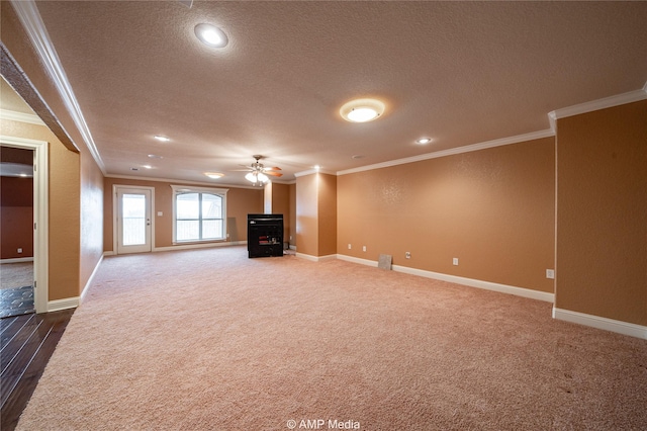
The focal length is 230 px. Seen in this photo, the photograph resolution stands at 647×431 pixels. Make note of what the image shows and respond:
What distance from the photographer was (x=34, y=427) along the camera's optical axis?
4.35 feet

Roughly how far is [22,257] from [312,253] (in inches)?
279

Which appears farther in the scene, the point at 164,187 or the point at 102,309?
the point at 164,187

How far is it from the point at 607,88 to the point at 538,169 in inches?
53.3

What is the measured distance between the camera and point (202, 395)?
5.20 feet

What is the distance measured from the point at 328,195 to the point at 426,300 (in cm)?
365

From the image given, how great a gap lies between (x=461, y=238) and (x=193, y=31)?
14.8 feet

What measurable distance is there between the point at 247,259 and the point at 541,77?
20.8 feet

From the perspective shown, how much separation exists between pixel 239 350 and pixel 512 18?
3147mm

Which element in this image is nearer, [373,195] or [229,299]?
[229,299]

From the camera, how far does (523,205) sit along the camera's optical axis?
3504 mm

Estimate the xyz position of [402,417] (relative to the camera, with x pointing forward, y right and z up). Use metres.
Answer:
(1.41, 0.48, -1.22)

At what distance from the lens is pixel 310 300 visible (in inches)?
130

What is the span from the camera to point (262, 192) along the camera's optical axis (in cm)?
976

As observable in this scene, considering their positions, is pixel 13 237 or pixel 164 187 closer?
pixel 13 237

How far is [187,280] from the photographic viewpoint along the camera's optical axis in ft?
14.1

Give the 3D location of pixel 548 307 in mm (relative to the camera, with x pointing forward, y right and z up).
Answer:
(3090, 2977, -1211)

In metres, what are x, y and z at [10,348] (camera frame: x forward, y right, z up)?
(2.12, -2.84, -1.21)

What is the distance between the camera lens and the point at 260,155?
4602mm

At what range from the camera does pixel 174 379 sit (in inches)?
67.9

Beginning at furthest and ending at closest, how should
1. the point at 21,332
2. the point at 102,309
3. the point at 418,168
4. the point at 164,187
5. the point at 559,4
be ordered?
the point at 164,187 > the point at 418,168 > the point at 102,309 > the point at 21,332 > the point at 559,4

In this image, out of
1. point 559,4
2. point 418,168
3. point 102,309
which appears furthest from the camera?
point 418,168

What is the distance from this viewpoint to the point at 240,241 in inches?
361
